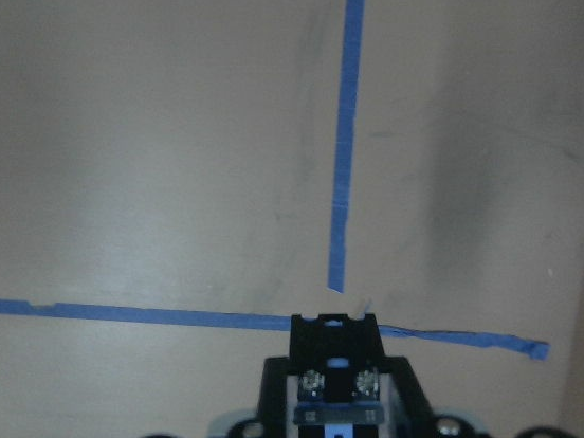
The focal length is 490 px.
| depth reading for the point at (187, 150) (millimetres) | 282 |
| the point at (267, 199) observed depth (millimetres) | 288 |
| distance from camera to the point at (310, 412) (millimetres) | 140 |
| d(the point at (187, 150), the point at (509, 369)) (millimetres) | 240 |
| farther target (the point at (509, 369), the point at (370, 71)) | point at (509, 369) |
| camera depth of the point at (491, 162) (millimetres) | 278 |
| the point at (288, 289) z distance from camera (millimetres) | 302 |
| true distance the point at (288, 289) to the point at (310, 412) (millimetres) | 162 |
